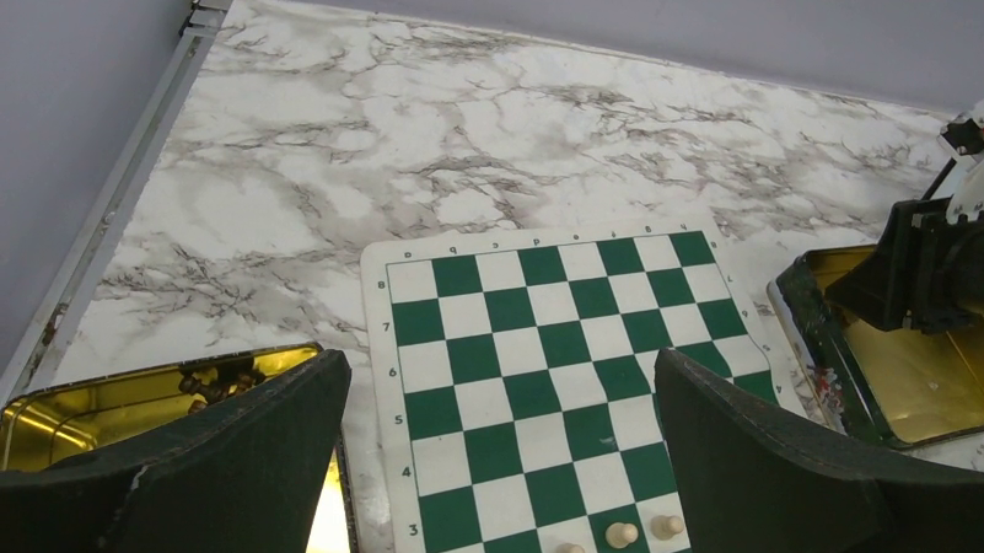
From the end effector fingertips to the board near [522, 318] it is 0.28 meters.
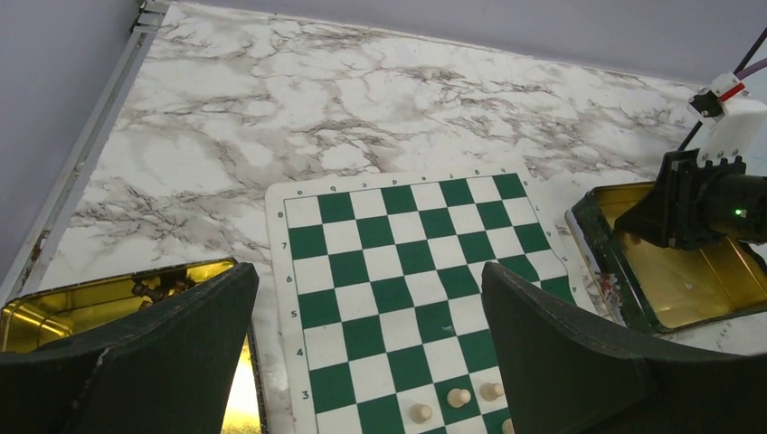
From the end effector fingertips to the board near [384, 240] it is 0.28 meters.
